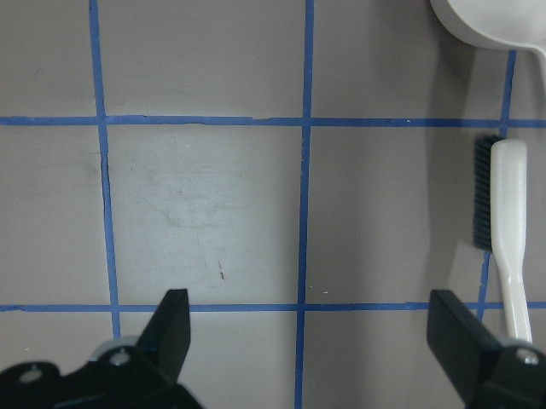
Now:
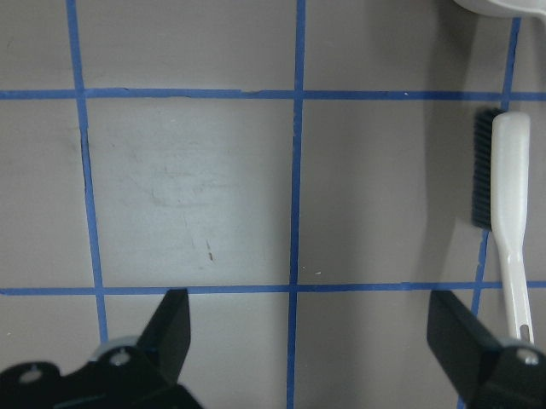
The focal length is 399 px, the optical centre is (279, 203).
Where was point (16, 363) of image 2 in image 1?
on the gripper
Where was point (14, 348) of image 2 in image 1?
hidden
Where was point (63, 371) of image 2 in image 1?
on the gripper
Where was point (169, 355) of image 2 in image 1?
on the gripper
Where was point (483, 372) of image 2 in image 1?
on the gripper
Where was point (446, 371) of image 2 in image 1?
on the gripper
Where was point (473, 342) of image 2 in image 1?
on the gripper
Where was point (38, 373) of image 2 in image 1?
on the gripper
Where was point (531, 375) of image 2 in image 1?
on the gripper
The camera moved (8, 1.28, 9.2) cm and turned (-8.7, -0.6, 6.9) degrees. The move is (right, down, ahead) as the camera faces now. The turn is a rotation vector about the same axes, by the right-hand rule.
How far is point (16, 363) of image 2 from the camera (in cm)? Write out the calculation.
Match in image 1: it moves with the camera, so can't triangulate
Depth: about 47.9 cm
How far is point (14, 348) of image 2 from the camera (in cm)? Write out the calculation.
Match in image 1: hidden, so can't triangulate
Depth: about 47.1 cm
